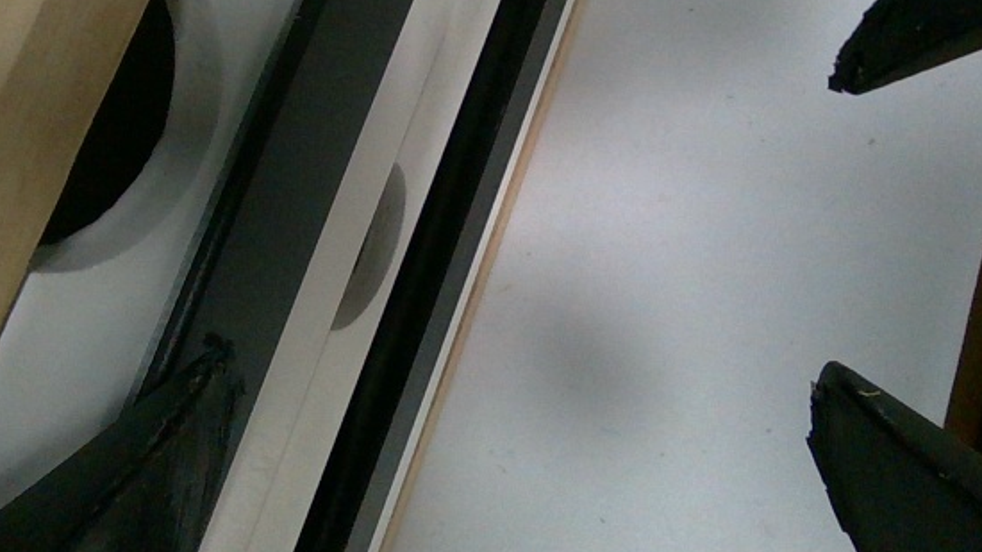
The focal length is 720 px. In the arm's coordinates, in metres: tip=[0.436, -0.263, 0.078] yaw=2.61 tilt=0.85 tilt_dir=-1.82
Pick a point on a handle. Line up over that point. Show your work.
Handle: pixel (454, 215)
Where the gripper would land: (602, 388)
Gap right in the image ≈ -0.013 m
Gap up in the image ≈ 0.025 m
Image right, in the arm's axes = (cos(yaw), sin(yaw)) = (cos(2.61), sin(2.61)) = (-0.862, 0.507)
Image up, in the arm's axes = (-sin(yaw), cos(yaw)) = (-0.507, -0.862)
Move = gap right * image right + gap up * image up = -0.013 * (-0.862, 0.507) + 0.025 * (-0.507, -0.862) = (-0.001, -0.028) m
Target = tip + move = (0.436, -0.263) + (-0.001, -0.028) = (0.435, -0.291) m
Length of the move = sqrt((-0.001)^2 + (-0.028)^2) = 0.028 m
Lined up before the move (within 0.02 m)? 0.028 >= 0.02, so no
